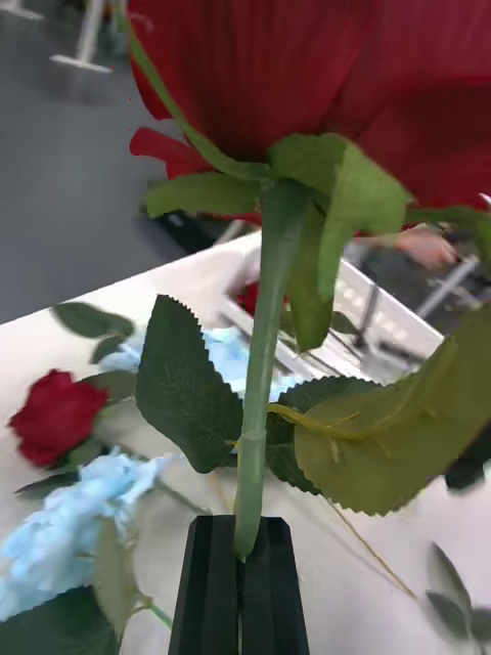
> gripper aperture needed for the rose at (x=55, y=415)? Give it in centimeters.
5.8 centimeters
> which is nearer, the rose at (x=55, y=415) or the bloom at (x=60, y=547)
the bloom
